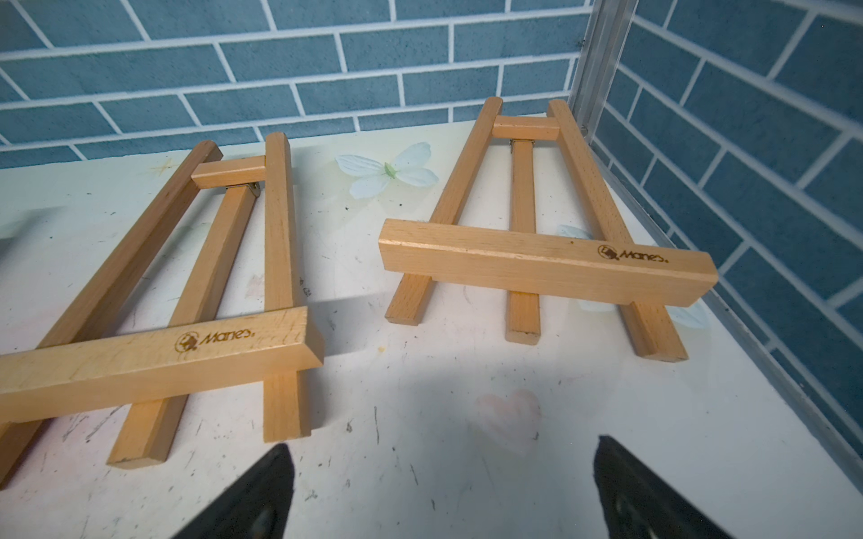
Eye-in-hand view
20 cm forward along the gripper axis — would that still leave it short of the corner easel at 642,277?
No
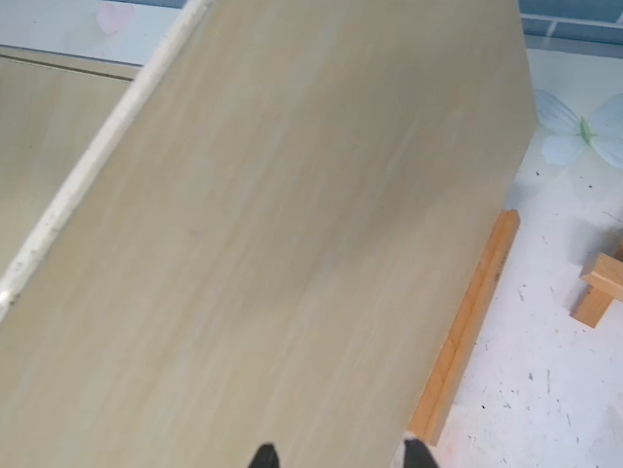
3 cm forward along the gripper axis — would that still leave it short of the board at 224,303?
Yes
